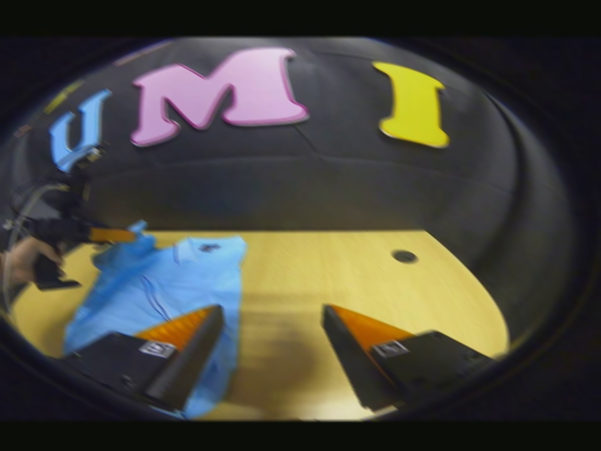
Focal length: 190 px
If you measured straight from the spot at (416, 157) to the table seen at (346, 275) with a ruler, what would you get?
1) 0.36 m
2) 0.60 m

1

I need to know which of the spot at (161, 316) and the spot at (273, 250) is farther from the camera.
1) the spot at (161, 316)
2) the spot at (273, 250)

2

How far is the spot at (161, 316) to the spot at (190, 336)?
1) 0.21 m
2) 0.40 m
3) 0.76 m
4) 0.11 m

1

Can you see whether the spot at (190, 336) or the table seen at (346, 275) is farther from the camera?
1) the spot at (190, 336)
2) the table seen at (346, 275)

2

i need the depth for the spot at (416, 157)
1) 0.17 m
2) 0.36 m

2

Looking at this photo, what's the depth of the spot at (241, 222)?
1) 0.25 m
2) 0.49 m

2

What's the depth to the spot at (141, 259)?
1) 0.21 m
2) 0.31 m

2

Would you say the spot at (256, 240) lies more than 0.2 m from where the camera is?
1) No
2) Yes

2

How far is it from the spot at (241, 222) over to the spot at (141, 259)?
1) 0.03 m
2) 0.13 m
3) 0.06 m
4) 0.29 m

4

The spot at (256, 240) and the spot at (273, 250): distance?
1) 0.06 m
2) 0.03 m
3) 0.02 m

1

